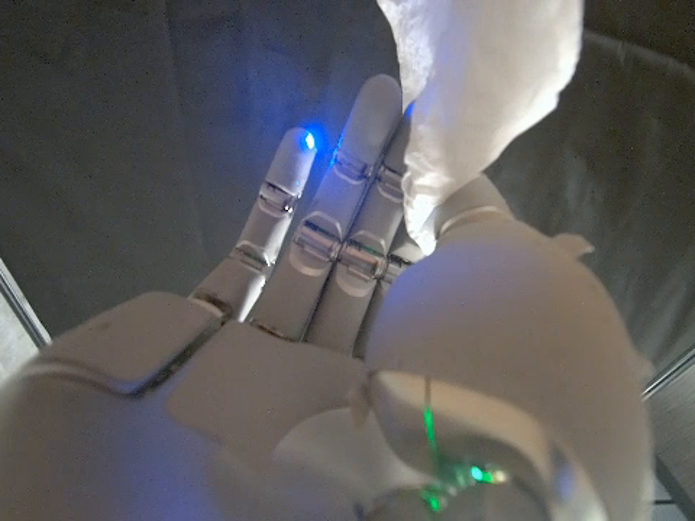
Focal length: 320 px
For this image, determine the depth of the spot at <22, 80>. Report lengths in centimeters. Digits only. 42.4
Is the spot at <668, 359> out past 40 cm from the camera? Yes
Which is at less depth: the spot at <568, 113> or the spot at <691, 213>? spot at <568, 113>
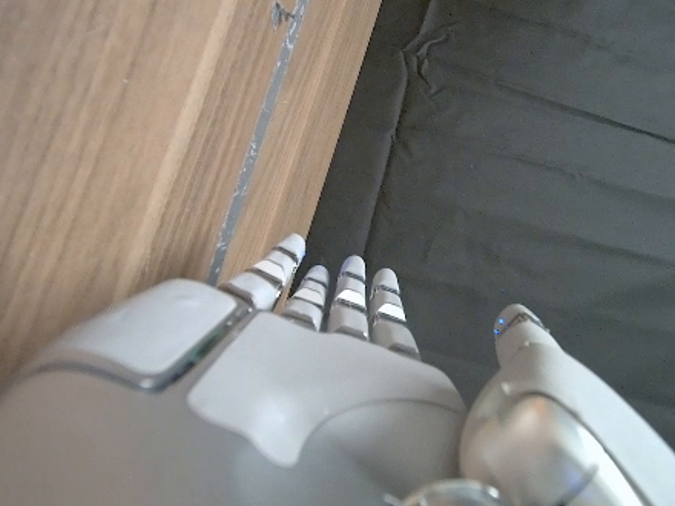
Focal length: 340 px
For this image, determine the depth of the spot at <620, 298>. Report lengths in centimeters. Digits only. 45.9
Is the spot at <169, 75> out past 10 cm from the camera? Yes
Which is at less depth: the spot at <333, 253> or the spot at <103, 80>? spot at <103, 80>
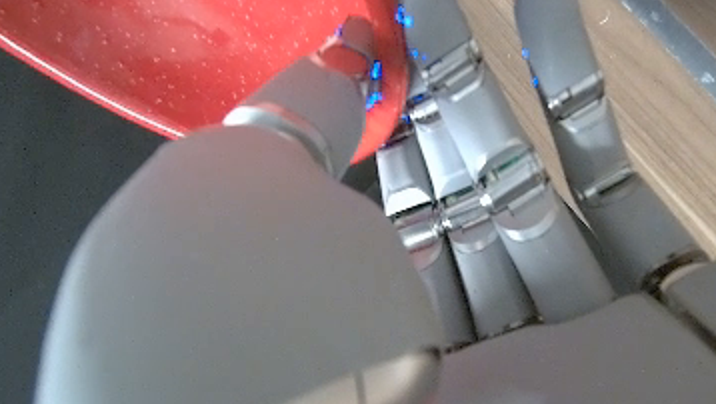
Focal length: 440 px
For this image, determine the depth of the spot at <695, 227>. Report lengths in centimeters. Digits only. 26.9
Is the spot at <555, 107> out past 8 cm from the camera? Yes
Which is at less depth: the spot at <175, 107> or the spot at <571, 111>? spot at <571, 111>
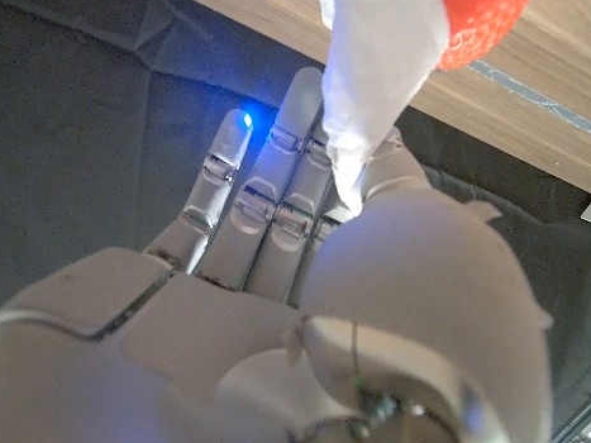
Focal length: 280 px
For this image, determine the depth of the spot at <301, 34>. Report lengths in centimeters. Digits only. 34.2
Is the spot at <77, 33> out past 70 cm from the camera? No
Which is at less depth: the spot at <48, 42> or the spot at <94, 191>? spot at <48, 42>
